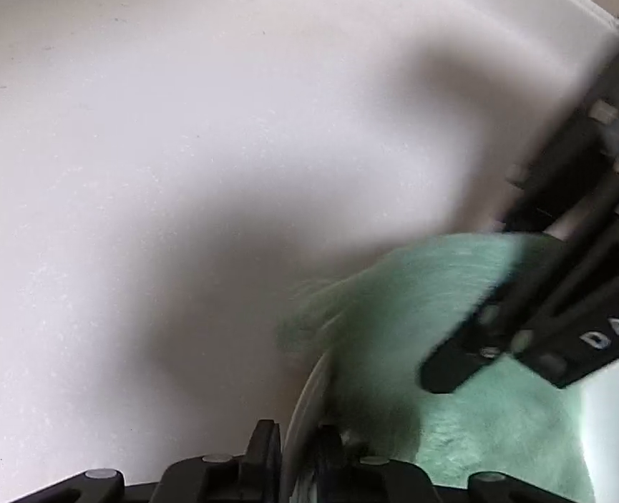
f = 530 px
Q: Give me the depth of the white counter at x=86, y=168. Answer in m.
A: 0.239 metres.
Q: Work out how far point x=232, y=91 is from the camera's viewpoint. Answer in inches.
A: Estimated at 10.9 inches.
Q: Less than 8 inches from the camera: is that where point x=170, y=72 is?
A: no
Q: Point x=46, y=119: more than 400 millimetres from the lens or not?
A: no
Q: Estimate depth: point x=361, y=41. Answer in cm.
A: About 31.4 centimetres from the camera.
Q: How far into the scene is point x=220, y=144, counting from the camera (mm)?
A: It's roughly 255 millimetres from the lens.
